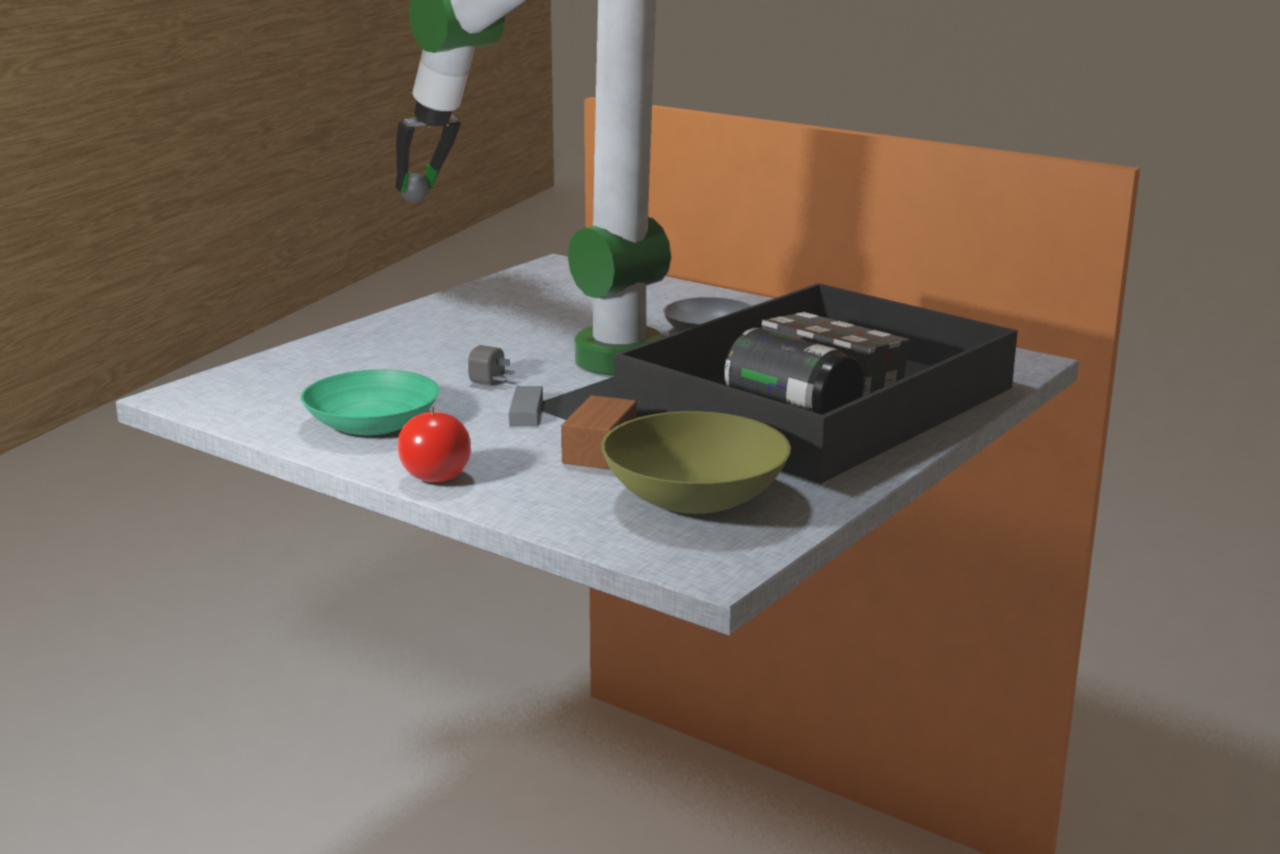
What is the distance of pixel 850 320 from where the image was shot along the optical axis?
2031mm

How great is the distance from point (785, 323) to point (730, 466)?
330 millimetres

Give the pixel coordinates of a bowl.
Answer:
(695, 459)

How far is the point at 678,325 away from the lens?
6.729 ft

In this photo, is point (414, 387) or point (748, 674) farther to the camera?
point (748, 674)

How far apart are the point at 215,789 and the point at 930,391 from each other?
4.945ft

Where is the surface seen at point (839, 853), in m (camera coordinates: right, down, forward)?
(0.319, 0.681, 2.449)

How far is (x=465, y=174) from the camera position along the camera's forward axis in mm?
6078

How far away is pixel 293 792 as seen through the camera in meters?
2.598

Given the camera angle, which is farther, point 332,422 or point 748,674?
point 748,674

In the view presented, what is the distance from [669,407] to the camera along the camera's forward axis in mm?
1745

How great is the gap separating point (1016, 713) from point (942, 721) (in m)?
0.132

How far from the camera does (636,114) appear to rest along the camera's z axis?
1832 mm

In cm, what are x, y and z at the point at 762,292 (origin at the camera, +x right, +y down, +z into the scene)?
(19.0, -20.9, 238.0)

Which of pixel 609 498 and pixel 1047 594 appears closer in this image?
pixel 609 498

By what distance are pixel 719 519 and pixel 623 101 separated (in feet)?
1.854

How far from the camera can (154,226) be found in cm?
439.3

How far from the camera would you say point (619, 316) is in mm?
1929
